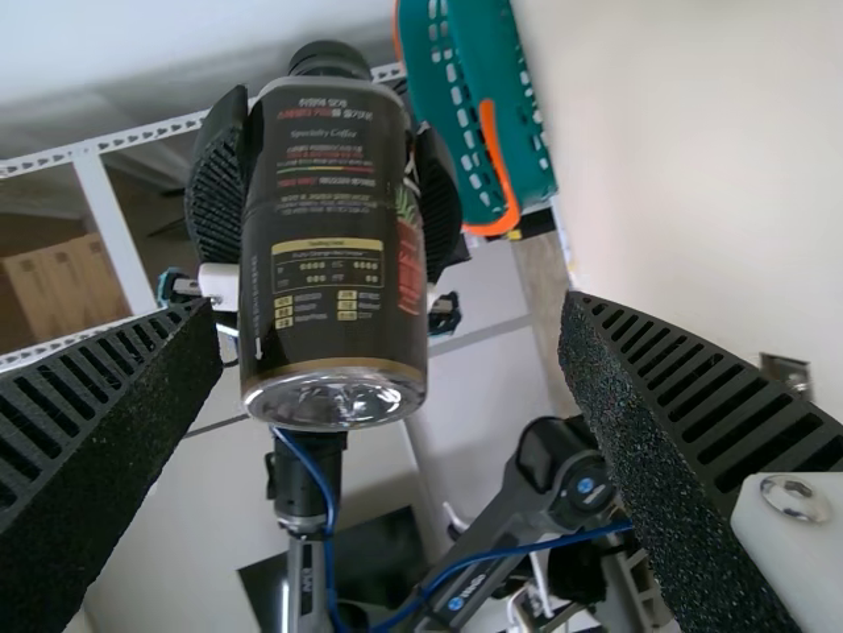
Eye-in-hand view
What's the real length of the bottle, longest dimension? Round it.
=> 0.13 meters
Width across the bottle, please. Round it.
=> 0.06 meters
